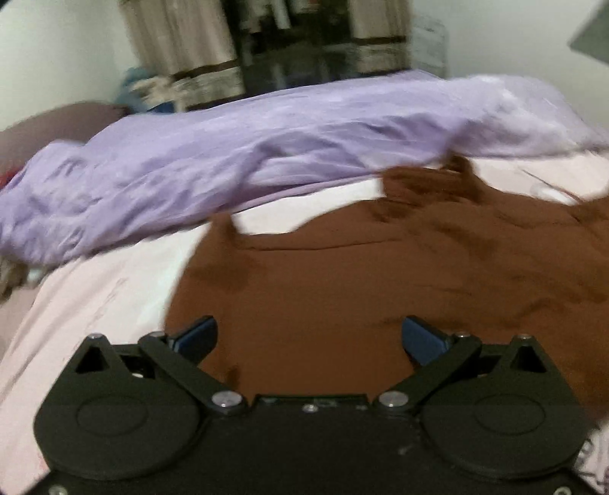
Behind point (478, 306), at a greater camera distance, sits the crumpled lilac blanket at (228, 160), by 11 in.
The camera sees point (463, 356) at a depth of 3 in.
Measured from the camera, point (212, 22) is 61 in away.
